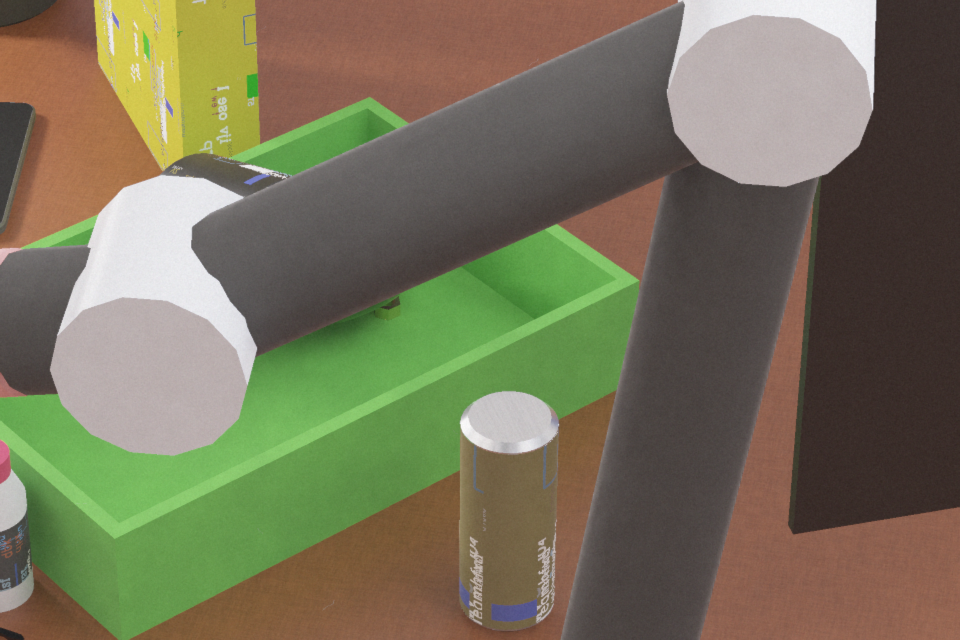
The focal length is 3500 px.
The distance of the can at pixel column 508, row 510 from pixel column 276, row 63 is about 0.6 m.
The segment joining pixel column 34, row 483 and pixel column 894, row 433 has a length of 0.5 m.
The depth of the can at pixel column 508, row 510 is 1.9 m.
Comparing pixel column 705, row 565 and pixel column 656, row 190, the smaller distance from the camera belongs to pixel column 705, row 565.
